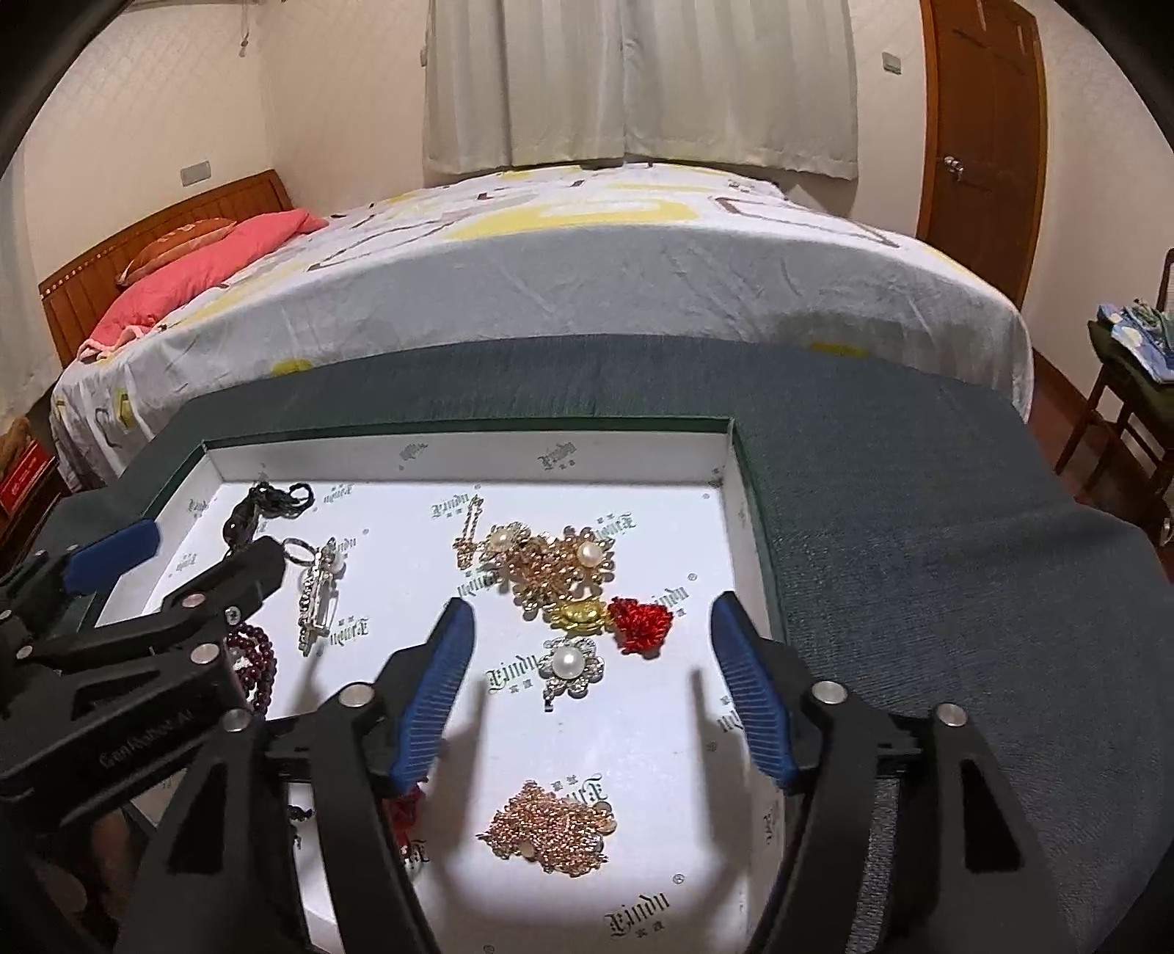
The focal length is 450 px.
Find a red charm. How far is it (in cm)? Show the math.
Location: (642, 624)
Edge pixels: (613, 625), (669, 627)
Apparent size = √((669 - 613)² + (627 - 625)²) = 56 px
True size ≈ 1.9 cm
Distance from the camera = focal length × true size / apparent size = 450 × 1.9 / 56 = 15.3 cm
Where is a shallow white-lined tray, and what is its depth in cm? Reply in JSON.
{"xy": [654, 743], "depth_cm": 12.3}
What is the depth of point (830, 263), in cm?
31.2
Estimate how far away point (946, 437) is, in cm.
23.3
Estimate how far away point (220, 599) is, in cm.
8.6
